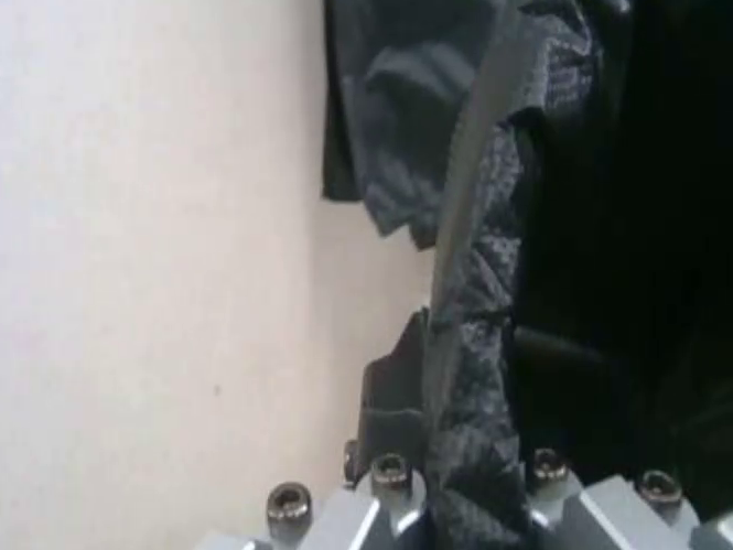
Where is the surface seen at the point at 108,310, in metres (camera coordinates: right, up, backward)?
(-0.177, -0.019, -0.380)

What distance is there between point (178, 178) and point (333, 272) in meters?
0.116

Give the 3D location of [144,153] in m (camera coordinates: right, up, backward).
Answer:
(-0.145, 0.059, -0.363)

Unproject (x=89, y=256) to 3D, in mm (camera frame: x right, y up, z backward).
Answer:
(-185, 9, -371)

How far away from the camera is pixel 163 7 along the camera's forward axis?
0.348 m

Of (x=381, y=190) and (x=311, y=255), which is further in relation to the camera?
(x=311, y=255)

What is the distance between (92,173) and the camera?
14.23 inches

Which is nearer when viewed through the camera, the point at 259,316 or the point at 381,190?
the point at 381,190

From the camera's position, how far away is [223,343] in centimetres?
39.6

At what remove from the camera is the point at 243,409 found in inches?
16.09

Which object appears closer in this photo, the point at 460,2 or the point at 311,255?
the point at 460,2

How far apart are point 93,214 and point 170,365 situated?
93 mm

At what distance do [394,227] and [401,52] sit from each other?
7.3 cm

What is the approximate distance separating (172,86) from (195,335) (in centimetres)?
12.9

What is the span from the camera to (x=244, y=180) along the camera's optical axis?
0.376 m

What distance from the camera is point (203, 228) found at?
37.8 cm

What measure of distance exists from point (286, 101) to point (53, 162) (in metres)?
0.151

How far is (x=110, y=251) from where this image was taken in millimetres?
373

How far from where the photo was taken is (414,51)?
300 mm

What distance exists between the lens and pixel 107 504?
408 millimetres

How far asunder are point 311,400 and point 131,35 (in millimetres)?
223
